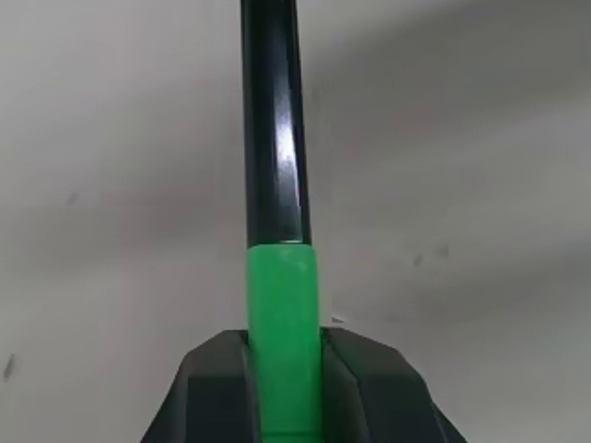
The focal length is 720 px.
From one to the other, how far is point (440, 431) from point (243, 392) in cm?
2.0

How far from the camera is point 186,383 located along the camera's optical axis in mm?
75

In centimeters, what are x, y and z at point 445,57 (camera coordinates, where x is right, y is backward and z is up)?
(4.6, -23.5, 5.0)

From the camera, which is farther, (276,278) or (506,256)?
(506,256)

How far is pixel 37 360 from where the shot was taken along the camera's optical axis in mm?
183

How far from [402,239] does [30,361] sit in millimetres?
103

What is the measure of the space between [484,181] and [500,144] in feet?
0.05

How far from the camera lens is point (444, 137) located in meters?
0.21

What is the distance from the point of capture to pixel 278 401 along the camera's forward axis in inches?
3.51

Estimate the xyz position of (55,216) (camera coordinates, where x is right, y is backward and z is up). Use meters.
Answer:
(-0.074, -0.218, 0.002)

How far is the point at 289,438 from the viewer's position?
8.8 centimetres

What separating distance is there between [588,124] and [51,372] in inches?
6.28

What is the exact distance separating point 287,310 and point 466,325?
0.287 feet

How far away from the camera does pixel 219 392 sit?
7.4cm

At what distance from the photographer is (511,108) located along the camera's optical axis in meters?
0.22

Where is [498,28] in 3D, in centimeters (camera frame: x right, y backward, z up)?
(6.3, -24.1, 6.0)

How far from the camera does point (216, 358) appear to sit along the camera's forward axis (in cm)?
8.2

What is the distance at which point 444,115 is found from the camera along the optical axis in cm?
21.8

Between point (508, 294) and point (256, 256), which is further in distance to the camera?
point (508, 294)

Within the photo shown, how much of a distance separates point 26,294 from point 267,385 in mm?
131
